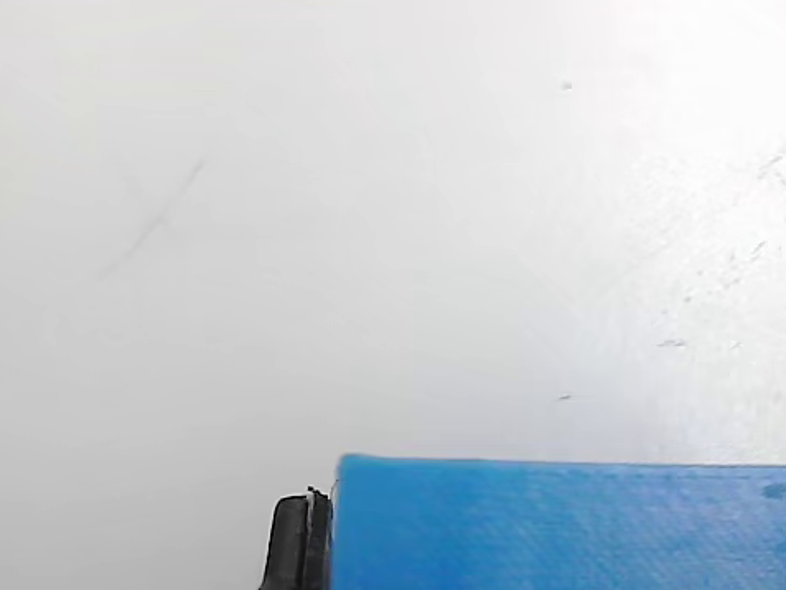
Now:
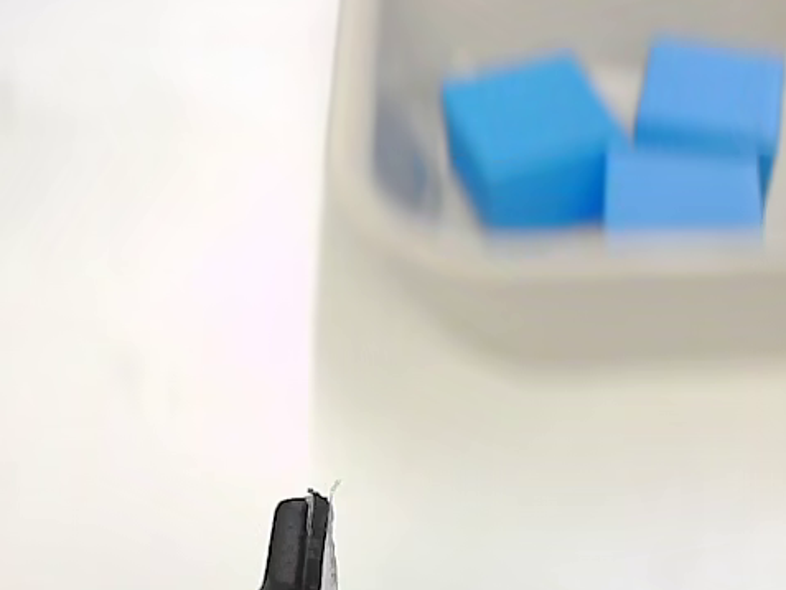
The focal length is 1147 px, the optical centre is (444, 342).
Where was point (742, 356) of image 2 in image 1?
out of view
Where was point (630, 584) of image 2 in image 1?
out of view
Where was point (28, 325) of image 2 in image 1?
out of view
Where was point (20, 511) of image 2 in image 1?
out of view
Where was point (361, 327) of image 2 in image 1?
out of view
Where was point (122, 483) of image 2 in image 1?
out of view
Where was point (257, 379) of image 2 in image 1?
out of view
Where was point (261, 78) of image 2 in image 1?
out of view
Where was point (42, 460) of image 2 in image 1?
out of view
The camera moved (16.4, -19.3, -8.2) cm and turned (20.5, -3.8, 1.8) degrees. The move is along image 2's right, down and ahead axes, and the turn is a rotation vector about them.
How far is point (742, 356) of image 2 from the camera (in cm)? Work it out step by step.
In image 1: out of view, so can't triangulate
Depth by eye ≈ 35.4 cm
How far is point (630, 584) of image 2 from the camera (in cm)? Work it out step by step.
In image 1: out of view, so can't triangulate
Depth by eye ≈ 31.9 cm
